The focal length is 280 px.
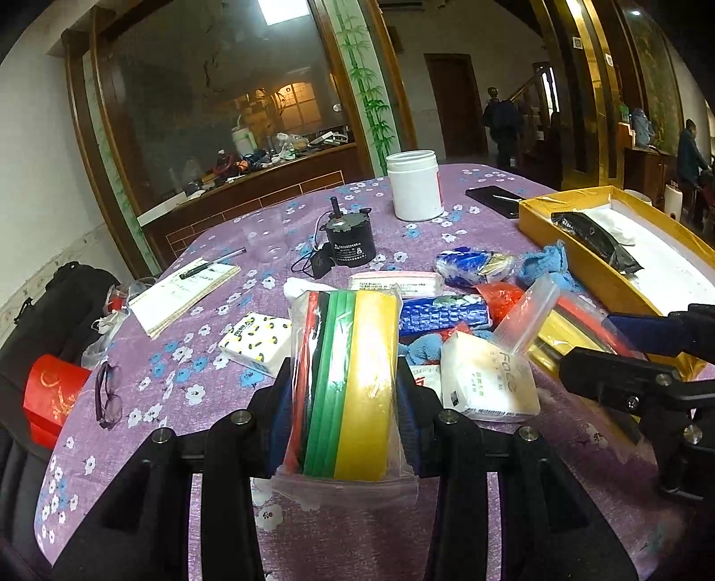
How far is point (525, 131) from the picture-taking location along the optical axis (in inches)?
97.41

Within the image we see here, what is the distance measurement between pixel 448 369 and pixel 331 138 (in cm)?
128.1

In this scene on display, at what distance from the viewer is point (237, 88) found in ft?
3.430

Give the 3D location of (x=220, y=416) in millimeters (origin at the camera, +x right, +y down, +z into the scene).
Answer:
(-103, 103, 199)

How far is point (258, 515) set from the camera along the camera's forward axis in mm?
122

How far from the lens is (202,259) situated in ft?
1.748

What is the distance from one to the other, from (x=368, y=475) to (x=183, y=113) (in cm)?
167.2

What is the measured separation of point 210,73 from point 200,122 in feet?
0.936

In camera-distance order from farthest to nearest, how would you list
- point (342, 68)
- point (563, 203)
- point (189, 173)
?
point (189, 173) → point (342, 68) → point (563, 203)

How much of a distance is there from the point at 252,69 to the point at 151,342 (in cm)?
138.5

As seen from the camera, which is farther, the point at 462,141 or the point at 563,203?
the point at 462,141

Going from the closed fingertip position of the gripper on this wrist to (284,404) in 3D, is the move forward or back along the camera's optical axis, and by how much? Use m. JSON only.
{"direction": "back", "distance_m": 0.041}

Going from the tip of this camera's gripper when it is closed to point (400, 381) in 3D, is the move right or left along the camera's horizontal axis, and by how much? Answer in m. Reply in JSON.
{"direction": "right", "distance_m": 0.022}

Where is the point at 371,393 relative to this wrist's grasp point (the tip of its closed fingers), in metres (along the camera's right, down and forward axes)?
(0.011, 0.003, -0.033)

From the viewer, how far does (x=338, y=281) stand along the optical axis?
32.4cm

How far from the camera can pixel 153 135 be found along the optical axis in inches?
43.28

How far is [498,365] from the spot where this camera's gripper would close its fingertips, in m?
0.091

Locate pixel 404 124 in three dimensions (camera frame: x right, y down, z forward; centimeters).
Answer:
(30.2, -82.9, 115.7)

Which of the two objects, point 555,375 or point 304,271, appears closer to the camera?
point 555,375

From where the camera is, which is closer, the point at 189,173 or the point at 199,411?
the point at 199,411

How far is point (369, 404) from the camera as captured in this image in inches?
3.76

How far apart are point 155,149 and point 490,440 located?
178.7cm

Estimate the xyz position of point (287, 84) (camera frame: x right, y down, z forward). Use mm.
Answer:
(-275, -1037, 1067)

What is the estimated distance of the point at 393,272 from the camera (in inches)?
9.15

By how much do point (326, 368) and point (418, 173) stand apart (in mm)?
367

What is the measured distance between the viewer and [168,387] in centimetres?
24.0

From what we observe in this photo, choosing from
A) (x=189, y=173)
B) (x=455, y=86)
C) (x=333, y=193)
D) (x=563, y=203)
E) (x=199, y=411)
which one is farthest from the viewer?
(x=455, y=86)
